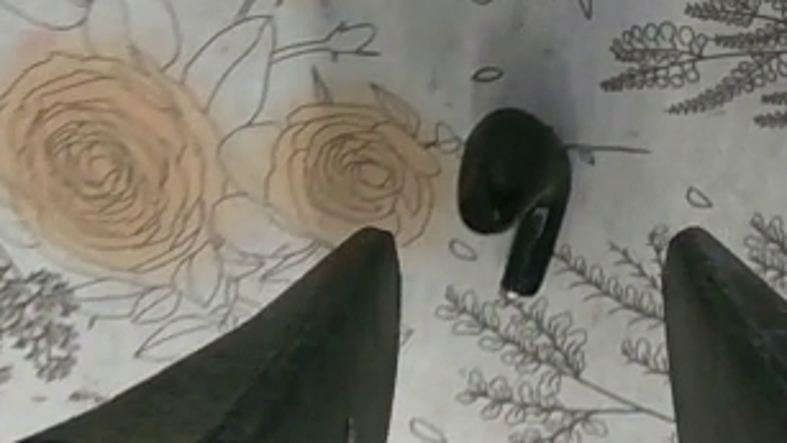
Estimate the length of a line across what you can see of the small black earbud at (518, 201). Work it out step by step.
True span: about 1.6 cm
Edges: (459, 188), (562, 212)
Span in the image = sqrt((562 - 459)^2 + (212 - 188)^2) = 106 px
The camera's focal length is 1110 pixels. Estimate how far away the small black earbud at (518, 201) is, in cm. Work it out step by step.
Depth = focal length * true span / span in the image = 1110 * 1.6 / 106 = 16.8 cm
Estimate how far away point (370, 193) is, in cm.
17.3
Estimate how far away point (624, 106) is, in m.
0.16
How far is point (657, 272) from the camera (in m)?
0.17
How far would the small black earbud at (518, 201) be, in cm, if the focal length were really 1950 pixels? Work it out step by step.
Depth = focal length * true span / span in the image = 1950 * 1.6 / 106 = 29.4 cm
